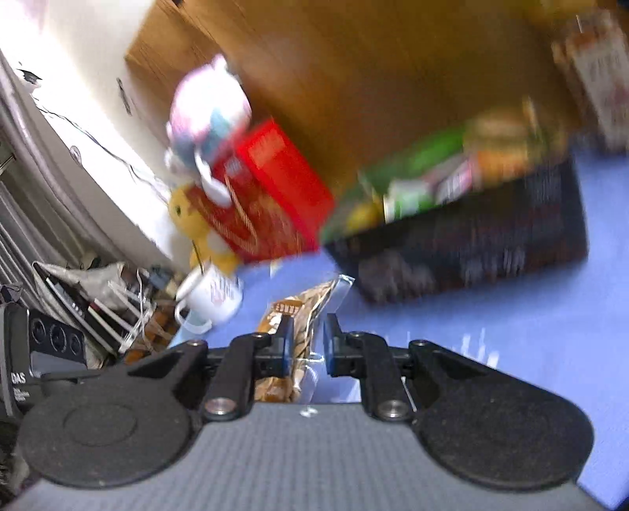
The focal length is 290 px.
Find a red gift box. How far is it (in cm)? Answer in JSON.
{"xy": [276, 215], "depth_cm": 41.9}
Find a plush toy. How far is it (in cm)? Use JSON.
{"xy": [210, 111], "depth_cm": 34.4}
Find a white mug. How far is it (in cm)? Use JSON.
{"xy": [208, 293], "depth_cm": 43.6}
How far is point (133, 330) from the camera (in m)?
0.702
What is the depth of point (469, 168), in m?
0.246
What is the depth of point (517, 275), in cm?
16.9
